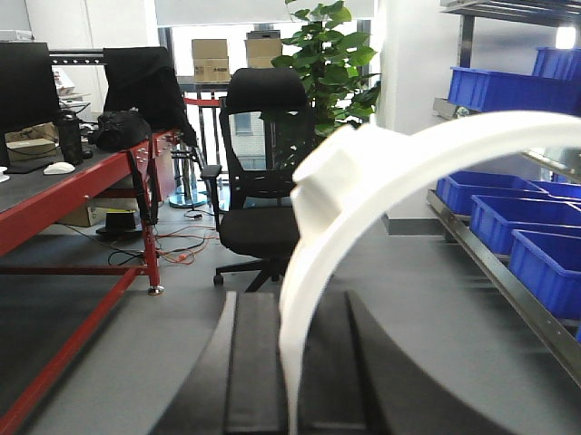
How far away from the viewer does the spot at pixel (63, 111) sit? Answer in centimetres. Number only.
179

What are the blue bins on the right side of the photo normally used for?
They are normally used for storing and sorting items.

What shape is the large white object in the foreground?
It is a long, curved arc.

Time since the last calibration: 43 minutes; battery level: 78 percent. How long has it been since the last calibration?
43 minutes

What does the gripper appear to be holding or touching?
It appears to be touching a curved white object.

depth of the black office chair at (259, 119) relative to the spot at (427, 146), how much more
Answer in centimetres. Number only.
217

